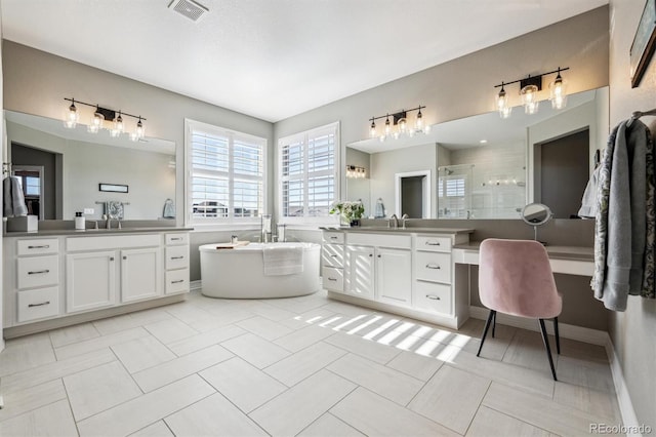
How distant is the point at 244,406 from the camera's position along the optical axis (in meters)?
1.60

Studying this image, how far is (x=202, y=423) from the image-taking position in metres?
1.48

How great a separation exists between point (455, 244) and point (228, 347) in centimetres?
217

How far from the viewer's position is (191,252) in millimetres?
4180

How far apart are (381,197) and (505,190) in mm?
1395

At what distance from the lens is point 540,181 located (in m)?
2.59

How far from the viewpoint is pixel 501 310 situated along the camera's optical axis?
82.0 inches

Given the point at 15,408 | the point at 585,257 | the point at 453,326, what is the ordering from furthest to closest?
1. the point at 453,326
2. the point at 585,257
3. the point at 15,408

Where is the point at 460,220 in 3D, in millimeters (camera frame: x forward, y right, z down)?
(3049, 1413, 16)

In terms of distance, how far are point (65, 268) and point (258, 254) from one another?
1.86m

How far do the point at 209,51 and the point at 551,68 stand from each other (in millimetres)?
3254

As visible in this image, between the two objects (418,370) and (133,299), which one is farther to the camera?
(133,299)

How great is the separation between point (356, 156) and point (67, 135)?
3347 mm

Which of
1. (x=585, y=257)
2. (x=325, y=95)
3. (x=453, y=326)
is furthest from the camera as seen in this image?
(x=325, y=95)

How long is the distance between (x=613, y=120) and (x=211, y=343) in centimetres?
350

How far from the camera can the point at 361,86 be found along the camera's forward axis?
3.76m

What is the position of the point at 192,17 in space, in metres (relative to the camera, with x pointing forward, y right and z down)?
(2.45, -1.16, -1.71)

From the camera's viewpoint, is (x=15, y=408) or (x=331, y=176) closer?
(x=15, y=408)

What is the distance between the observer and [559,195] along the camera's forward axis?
99.0 inches

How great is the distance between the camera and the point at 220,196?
4469 millimetres

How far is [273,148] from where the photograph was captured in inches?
204

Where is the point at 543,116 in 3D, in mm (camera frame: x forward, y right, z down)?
(2605, 1963, -928)

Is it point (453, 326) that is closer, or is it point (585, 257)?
point (585, 257)
